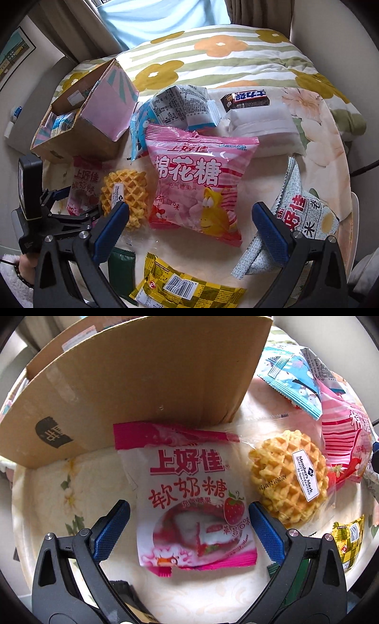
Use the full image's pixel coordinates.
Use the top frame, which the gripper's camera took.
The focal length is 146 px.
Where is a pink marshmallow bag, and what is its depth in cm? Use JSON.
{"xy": [196, 185], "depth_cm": 11.6}
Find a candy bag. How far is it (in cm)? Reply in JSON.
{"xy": [82, 187], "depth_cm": 20.0}
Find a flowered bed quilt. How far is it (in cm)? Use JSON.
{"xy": [213, 55], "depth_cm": 57.0}
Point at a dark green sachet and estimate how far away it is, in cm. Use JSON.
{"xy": [120, 267], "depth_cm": 15.5}
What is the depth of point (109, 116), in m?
0.200
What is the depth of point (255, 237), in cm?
9.9
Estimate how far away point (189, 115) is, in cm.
15.8
